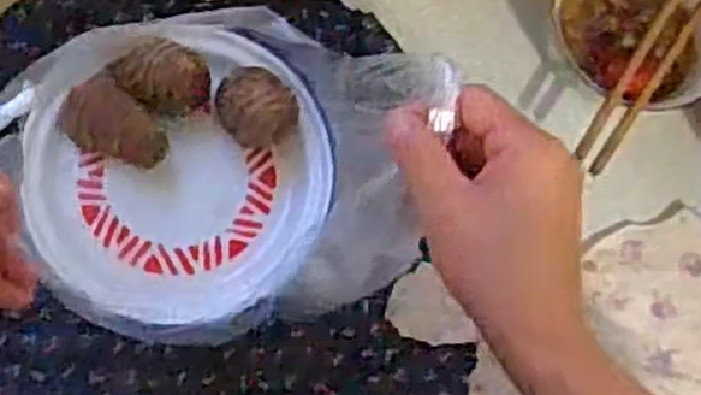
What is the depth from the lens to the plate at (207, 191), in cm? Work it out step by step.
Edge pixels: (179, 16), (179, 340)
True span across the view ≈ 16.9 cm
Span in the image = 340 - 16 = 324 px
Focal length ≈ 940 px
Distance = focal length * true span / span in the image = 940 * 16.9 / 324 = 49.0 cm
